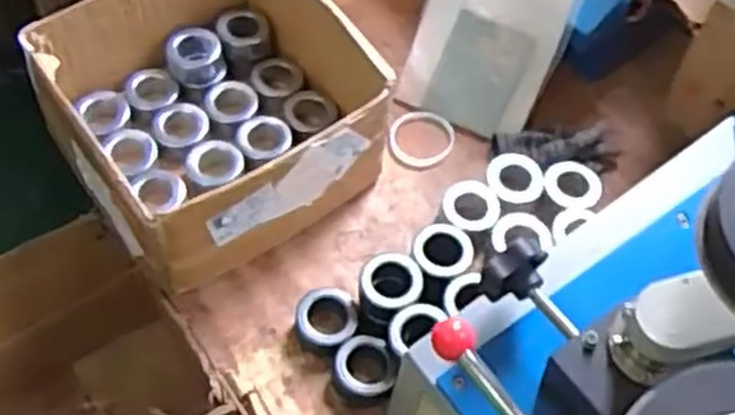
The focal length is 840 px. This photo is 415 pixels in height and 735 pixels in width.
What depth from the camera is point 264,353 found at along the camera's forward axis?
92.8 centimetres

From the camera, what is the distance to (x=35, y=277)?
1007mm

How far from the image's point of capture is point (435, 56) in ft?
3.647

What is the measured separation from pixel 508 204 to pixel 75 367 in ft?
2.156

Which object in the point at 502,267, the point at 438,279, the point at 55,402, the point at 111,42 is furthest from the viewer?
the point at 55,402

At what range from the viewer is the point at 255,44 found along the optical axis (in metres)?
1.081

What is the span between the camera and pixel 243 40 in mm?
1079

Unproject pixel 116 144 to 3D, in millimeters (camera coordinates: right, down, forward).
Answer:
(-303, -75, 1009)

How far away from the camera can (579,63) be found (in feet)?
4.033

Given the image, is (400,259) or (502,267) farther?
(400,259)

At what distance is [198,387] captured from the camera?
1.189 metres

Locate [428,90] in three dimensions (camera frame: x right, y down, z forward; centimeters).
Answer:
(8.0, -15.6, 111.7)

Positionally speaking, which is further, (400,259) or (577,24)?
(577,24)

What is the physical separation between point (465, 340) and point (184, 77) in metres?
0.612

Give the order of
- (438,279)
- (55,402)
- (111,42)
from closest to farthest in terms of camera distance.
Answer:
(438,279) → (111,42) → (55,402)

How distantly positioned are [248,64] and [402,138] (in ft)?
0.731

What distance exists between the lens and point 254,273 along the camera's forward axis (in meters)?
0.978

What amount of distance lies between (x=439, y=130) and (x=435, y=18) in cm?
14.8

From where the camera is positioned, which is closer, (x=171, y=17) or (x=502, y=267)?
(x=502, y=267)

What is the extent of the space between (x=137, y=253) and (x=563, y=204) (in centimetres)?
49.6

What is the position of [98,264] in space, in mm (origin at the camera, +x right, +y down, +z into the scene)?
(-340, 73, 1060)

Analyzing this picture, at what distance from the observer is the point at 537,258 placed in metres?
0.711

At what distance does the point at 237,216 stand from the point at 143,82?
1.030 ft
